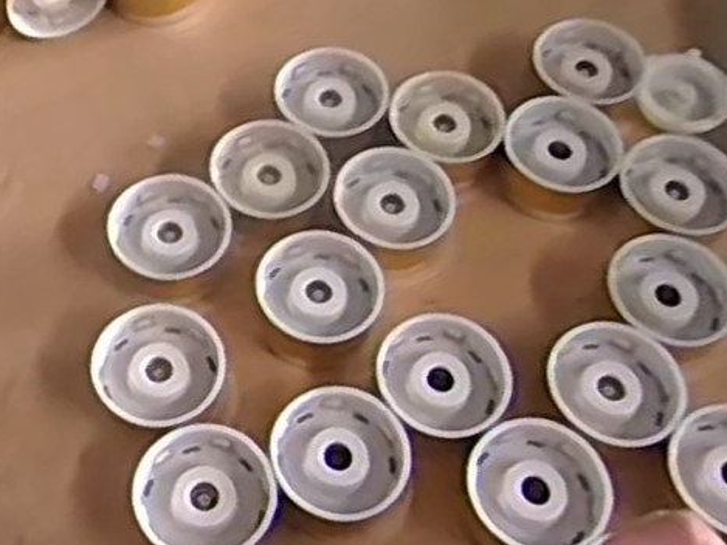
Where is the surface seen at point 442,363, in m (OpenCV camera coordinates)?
(0.039, 0.045, 0.559)

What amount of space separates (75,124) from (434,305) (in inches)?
9.67

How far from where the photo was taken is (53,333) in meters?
0.58

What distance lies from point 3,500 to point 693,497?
332 millimetres

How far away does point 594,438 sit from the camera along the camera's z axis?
54.3 centimetres

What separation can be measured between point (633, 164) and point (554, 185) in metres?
0.04

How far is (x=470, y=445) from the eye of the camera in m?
0.54

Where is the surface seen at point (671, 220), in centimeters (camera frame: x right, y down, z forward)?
(16.1, -2.8, 59.9)

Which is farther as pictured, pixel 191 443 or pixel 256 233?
pixel 256 233

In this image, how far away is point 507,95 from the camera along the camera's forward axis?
0.66 m

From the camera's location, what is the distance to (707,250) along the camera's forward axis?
587 millimetres

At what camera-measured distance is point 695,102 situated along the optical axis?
2.103 ft

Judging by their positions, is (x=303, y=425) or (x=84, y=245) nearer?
(x=303, y=425)

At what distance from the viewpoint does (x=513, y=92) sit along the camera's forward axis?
0.66 m

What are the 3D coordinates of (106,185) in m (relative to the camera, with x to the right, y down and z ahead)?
(-0.152, -0.052, 0.627)

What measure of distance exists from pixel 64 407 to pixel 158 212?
0.12 m

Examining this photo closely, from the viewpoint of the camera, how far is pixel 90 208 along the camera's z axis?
62.1cm

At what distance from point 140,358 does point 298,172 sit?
5.83 inches

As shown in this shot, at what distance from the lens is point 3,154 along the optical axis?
2.072 ft
